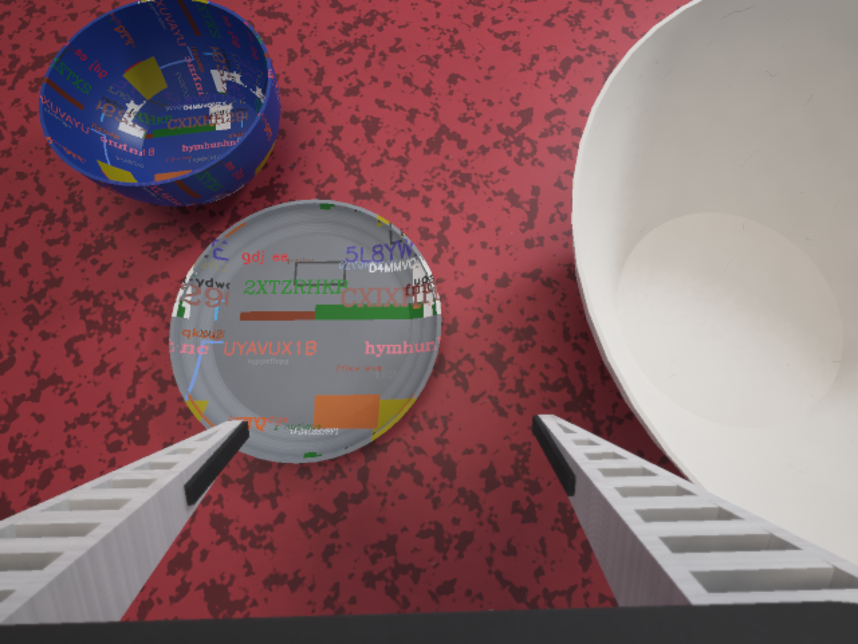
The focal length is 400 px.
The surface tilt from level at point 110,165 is 61°.
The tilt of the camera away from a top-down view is 14°.
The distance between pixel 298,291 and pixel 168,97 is 145 mm.
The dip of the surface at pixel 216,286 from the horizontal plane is 28°.
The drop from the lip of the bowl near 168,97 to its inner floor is 42 mm.
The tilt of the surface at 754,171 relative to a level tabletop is 54°.
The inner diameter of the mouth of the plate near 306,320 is 131 mm.
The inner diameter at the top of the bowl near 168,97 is 106 mm.
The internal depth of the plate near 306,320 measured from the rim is 10 mm.
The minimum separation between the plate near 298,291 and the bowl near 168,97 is 14 mm.
